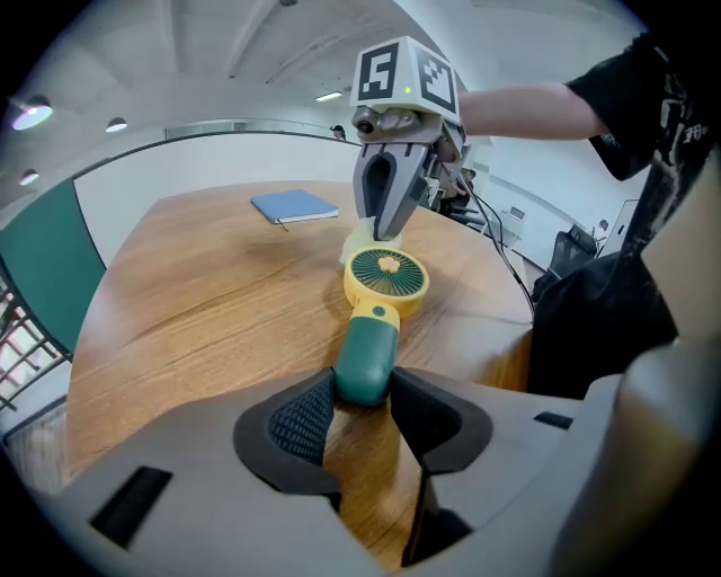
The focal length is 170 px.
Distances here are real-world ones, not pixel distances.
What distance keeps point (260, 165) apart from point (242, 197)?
1.157ft

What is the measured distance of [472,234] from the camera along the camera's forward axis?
1.735ft

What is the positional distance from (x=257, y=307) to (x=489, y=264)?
0.46 meters

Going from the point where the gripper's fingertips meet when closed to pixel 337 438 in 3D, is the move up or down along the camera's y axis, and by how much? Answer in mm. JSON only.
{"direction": "down", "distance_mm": 36}

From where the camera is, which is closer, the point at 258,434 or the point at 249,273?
the point at 258,434

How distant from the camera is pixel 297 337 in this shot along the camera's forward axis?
12.8 centimetres

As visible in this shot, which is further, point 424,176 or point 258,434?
point 424,176

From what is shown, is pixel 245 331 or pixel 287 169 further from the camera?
pixel 287 169

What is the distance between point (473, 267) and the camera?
0.31 m

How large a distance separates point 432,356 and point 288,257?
19.8cm

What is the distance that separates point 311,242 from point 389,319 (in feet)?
0.60

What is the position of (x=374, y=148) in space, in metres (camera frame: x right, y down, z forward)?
(0.017, -0.153, 0.158)

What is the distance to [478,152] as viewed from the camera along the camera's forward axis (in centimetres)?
302.8

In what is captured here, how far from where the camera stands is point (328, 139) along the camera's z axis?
72.6cm

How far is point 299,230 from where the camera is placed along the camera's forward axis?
28.2 cm

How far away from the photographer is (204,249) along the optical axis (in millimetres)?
192

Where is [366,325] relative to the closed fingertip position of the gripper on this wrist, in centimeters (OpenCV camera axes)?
(-0.3, -2.6, 1.0)

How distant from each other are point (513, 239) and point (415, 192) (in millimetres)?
4587

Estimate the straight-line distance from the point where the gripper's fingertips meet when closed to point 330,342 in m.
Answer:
0.04

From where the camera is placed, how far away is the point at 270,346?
0.12 metres

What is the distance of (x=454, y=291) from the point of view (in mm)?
224

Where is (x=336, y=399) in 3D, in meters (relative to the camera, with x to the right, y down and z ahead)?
(-0.015, 0.074, 0.100)

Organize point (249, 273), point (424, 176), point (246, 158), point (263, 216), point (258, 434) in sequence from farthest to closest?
point (246, 158) > point (263, 216) > point (249, 273) > point (424, 176) > point (258, 434)

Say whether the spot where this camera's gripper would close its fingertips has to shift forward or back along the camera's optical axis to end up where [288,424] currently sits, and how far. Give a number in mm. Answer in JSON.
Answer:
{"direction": "back", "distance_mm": 50}

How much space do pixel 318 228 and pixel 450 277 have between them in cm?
24.4

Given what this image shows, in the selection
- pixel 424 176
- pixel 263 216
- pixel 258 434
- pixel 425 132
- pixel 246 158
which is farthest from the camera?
pixel 246 158

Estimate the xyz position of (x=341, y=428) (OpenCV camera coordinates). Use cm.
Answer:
(-1.1, 8.5, 8.5)
